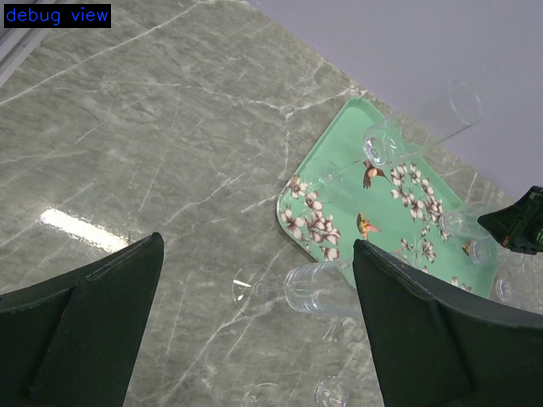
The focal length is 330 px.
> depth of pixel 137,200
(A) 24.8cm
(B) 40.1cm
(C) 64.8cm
B
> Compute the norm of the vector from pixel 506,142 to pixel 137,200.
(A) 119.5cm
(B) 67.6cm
B
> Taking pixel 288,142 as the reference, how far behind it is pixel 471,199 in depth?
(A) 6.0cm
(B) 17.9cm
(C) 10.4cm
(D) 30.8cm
B
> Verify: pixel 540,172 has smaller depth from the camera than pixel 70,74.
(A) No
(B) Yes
A
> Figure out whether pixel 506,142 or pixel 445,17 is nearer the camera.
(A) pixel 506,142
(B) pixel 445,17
B
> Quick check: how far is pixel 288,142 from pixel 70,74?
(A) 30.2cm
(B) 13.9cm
A
